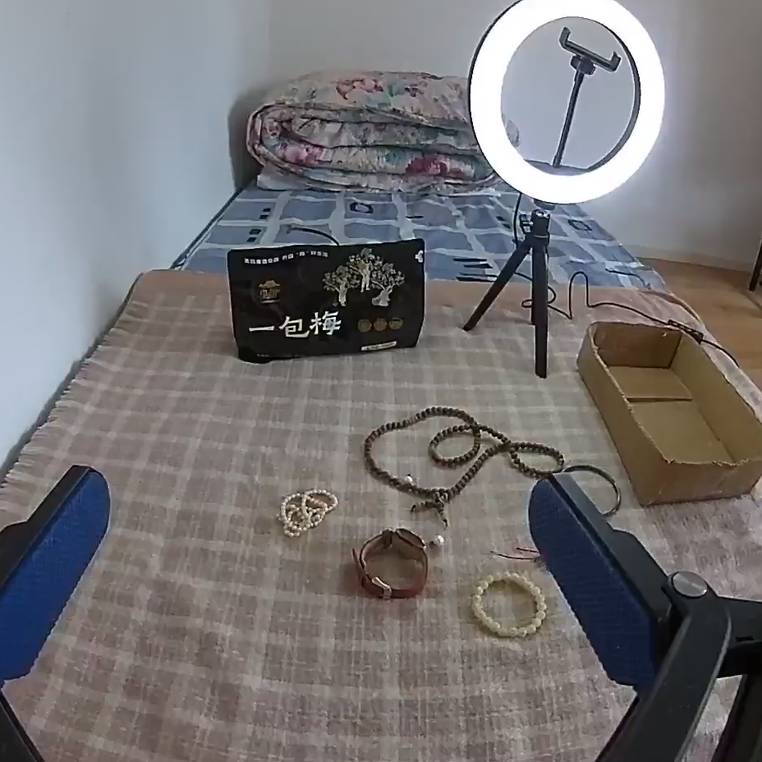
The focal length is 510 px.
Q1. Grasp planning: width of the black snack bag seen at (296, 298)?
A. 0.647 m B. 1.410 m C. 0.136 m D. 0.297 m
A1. C.

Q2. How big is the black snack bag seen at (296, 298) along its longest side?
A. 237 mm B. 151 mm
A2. A.

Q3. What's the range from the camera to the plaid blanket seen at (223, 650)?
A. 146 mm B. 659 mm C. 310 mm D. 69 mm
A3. C.

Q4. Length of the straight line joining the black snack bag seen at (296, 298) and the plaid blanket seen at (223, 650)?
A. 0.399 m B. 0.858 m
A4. A.

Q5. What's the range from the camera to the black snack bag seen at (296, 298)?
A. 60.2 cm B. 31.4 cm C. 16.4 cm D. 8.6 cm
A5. A.

